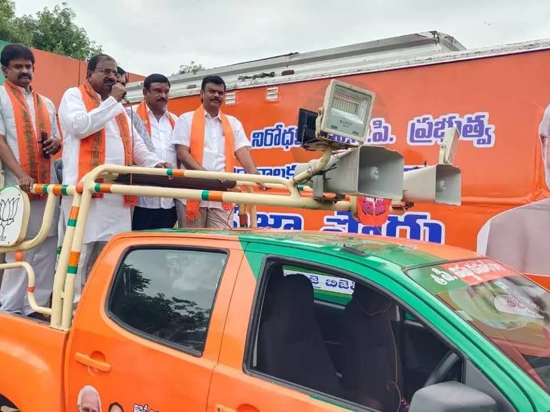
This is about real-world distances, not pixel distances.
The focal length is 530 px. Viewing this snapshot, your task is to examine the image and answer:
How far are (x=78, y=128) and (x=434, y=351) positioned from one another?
2.41 m

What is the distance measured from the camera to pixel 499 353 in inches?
62.6

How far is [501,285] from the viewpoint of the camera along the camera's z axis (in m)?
2.07

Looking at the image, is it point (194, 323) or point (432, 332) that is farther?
point (194, 323)

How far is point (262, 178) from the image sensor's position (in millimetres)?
2324

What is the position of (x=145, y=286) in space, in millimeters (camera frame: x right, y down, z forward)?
(-565, 351, 2280)

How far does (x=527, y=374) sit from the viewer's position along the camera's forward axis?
1582 millimetres

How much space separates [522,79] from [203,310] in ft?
9.71

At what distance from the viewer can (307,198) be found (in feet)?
7.23

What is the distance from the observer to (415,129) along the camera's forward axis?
14.0 feet

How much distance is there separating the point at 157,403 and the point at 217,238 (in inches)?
26.6

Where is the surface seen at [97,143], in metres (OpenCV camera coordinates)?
(-1.17, -0.41, 3.43)

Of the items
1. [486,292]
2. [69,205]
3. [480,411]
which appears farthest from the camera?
[69,205]

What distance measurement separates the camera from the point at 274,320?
6.51 ft

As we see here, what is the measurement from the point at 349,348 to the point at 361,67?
2972mm

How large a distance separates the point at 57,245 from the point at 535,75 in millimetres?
3474

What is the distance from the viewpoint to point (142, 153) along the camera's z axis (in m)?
3.82

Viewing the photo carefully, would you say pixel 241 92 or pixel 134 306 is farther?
pixel 241 92

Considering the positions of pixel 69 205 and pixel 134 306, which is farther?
pixel 69 205

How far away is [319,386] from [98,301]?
1.04m

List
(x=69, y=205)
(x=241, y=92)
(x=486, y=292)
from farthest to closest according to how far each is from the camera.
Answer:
(x=241, y=92), (x=69, y=205), (x=486, y=292)

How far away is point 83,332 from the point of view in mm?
2258

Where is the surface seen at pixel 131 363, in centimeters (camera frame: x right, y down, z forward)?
(-57, 62, 207)
